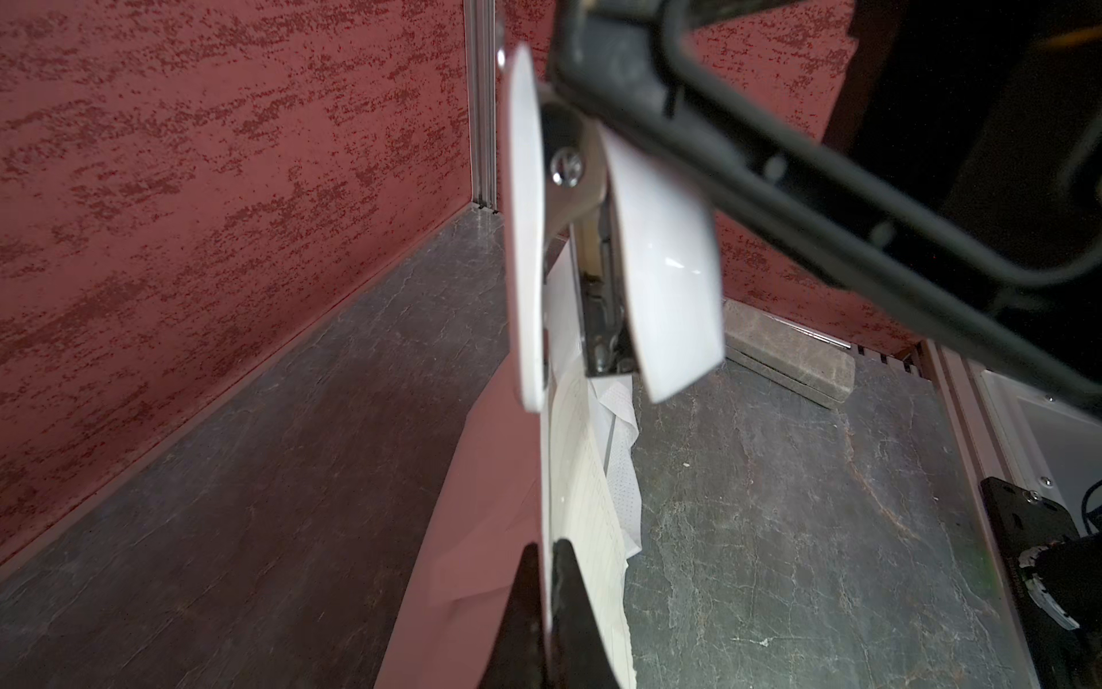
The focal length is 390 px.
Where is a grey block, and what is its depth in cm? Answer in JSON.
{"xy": [805, 364], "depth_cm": 45.6}
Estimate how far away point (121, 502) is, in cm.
31.8
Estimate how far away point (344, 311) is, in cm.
48.0
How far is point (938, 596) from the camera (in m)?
0.334
